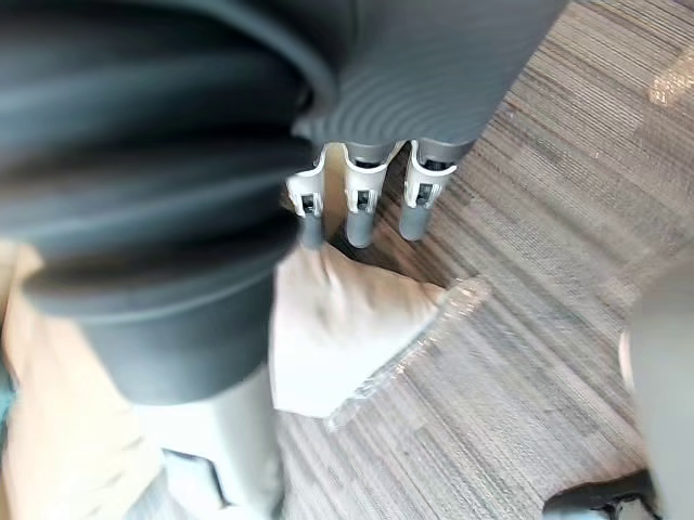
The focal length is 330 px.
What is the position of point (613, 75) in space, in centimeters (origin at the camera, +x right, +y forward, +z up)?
(37.9, 44.7, 27.5)

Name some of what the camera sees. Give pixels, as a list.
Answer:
- clear plastic sheet (428,330)

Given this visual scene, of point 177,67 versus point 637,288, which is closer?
point 177,67

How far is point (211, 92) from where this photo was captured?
0.045 metres

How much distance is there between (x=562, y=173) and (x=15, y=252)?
1257mm

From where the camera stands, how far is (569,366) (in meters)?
0.483

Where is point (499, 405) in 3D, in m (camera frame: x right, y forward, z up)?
(0.261, 0.535, -0.213)

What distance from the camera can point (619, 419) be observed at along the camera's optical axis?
44.8 centimetres

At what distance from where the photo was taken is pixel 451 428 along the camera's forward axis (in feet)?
1.898

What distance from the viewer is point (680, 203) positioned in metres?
0.411

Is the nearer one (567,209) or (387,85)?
(387,85)

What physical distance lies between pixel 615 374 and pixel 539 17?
21.66 inches

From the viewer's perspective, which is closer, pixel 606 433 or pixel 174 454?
pixel 174 454

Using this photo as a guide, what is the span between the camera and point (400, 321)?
0.502 m

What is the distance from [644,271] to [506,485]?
382 millimetres

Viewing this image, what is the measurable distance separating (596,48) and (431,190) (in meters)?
0.542

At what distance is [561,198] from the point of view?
19.15 inches

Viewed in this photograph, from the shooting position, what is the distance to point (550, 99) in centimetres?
49.0
